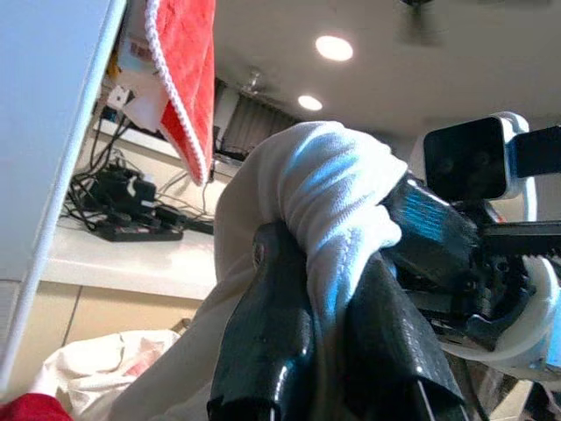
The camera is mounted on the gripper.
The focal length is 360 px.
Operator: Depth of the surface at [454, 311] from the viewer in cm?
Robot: 13.5
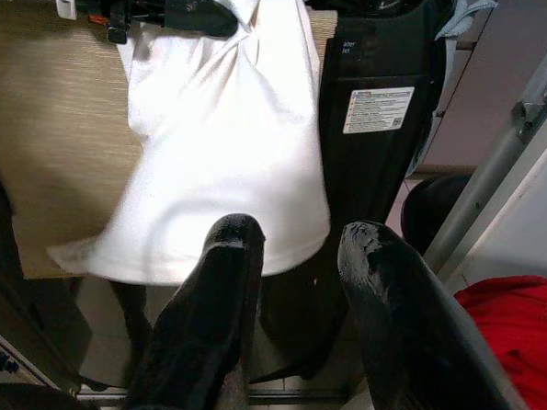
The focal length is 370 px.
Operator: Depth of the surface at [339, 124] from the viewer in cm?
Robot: 37.0
